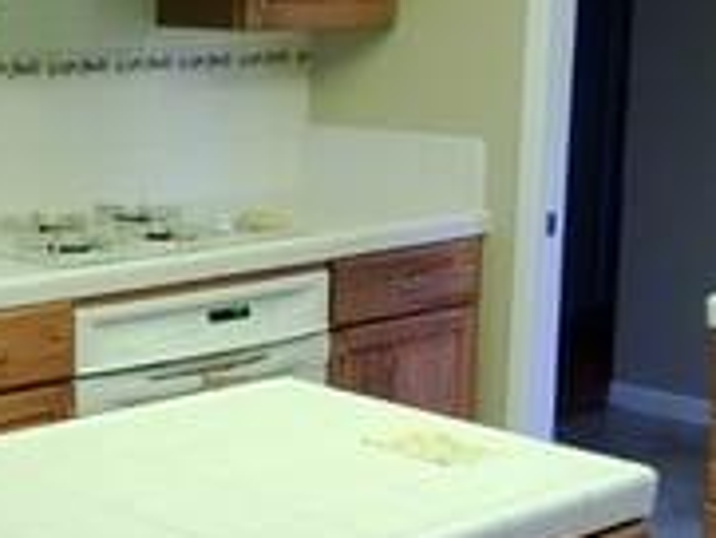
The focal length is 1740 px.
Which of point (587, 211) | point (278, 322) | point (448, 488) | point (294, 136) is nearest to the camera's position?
point (448, 488)

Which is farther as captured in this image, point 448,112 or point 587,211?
point 587,211

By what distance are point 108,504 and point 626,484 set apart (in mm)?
672

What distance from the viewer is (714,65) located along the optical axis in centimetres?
590

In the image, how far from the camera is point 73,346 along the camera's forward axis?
11.7 feet

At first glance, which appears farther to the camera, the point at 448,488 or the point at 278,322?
the point at 278,322

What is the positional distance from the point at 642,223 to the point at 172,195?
2.08 metres

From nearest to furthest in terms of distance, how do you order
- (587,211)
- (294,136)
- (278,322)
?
(278,322)
(294,136)
(587,211)

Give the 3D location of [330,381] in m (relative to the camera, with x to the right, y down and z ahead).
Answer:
(-0.07, 0.27, 4.23)

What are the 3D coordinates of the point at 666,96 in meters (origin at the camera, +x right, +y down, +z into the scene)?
(1.01, -0.57, 6.03)

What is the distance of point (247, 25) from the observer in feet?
14.2

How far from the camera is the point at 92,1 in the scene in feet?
14.3

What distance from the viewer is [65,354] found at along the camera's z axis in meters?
3.54

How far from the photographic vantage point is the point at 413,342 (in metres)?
4.49

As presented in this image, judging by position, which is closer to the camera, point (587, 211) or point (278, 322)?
point (278, 322)

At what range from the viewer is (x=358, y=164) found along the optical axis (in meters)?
4.88

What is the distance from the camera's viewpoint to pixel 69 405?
141 inches

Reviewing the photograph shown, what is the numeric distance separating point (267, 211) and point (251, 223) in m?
0.23

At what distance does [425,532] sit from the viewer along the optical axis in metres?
2.05

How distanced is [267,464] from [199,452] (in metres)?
0.11

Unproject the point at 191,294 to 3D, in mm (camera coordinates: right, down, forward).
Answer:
(-364, 56, 3812)

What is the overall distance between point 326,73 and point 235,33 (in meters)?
0.38

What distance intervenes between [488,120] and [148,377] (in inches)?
52.1
